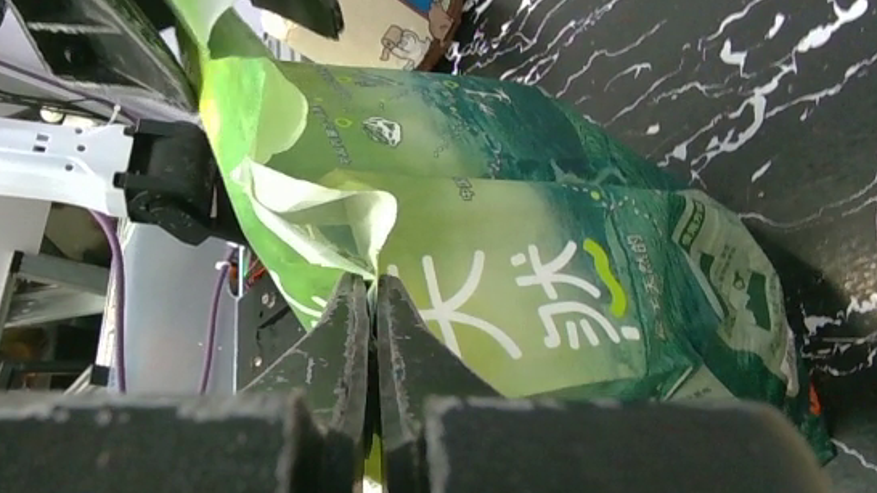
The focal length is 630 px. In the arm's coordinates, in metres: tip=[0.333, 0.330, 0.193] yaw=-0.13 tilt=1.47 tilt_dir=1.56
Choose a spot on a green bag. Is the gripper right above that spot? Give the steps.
Green bag: pixel (579, 275)
Where the gripper would land: (444, 314)
Gap right in the picture: about 0.017 m
Gap up in the picture: about 0.016 m
Picture right, in the arm's axes = (cos(yaw), sin(yaw)) = (cos(-0.13), sin(-0.13)) = (0.992, -0.130)
Picture up, in the arm's axes = (-sin(yaw), cos(yaw)) = (0.130, 0.992)
Move = gap right * picture right + gap up * picture up = 0.017 * (0.992, -0.130) + 0.016 * (0.130, 0.992) = (0.019, 0.014) m
Goal = tip + move = (0.333, 0.330) + (0.019, 0.014) = (0.352, 0.344) m
Distance to move = sqrt(0.019^2 + 0.014^2) = 0.024 m
Lined up (within 0.02 m)? 0.024 >= 0.02, so no
